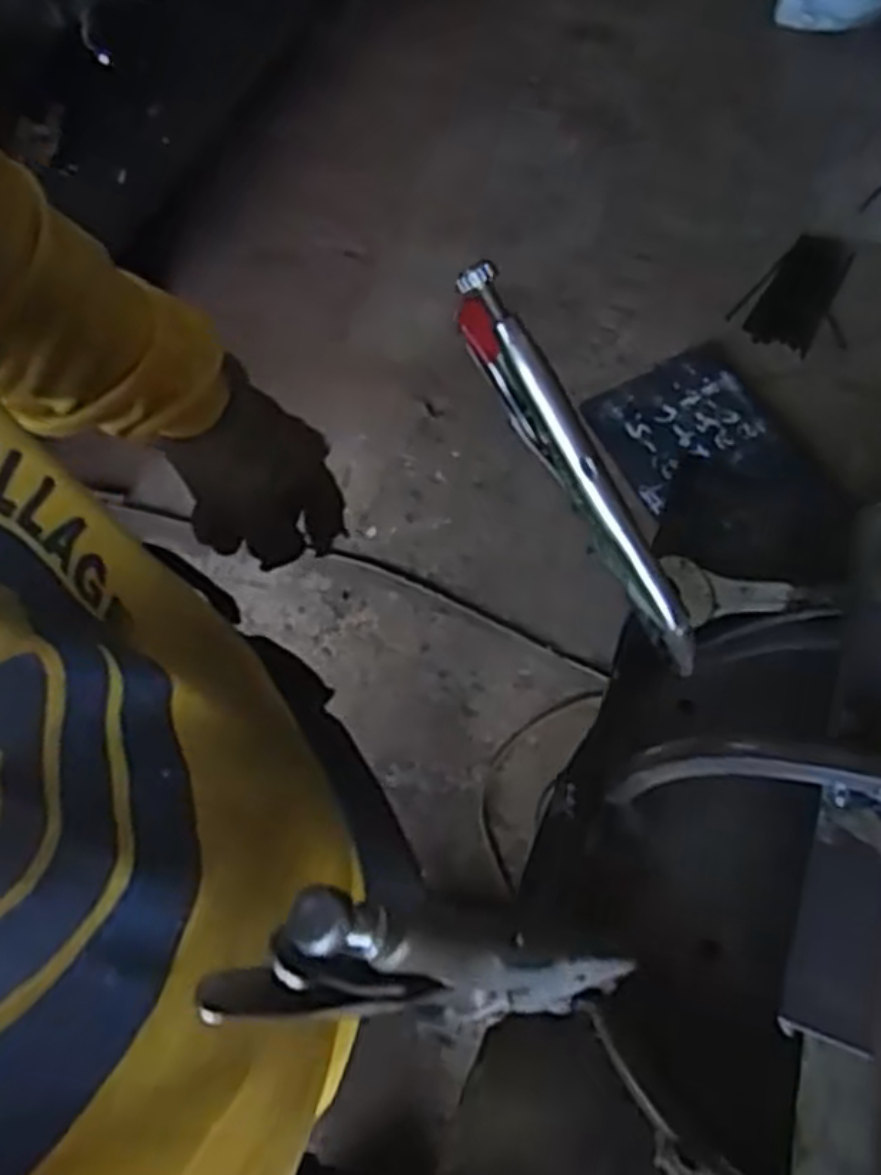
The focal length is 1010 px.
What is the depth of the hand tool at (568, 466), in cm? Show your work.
Opposite edges: (461, 275), (693, 662)
Actual span parallel to the image plane ~ 18.1 cm
Span in pixels = sqrt((693 - 461)**2 + (662 - 275)**2) = 451 px
Distance = focal length * actual span / span in pixels = 1010 * 18.1 / 451 = 40.5 cm
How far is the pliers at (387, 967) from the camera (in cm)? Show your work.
Opposite edges: (209, 975), (626, 978)
Actual span parallel to the image plane ~ 11.3 cm
Span in pixels = sqrt((626 - 209)**2 + (978 - 975)**2) = 417 px
Distance = focal length * actual span / span in pixels = 1010 * 11.3 / 417 = 27.4 cm
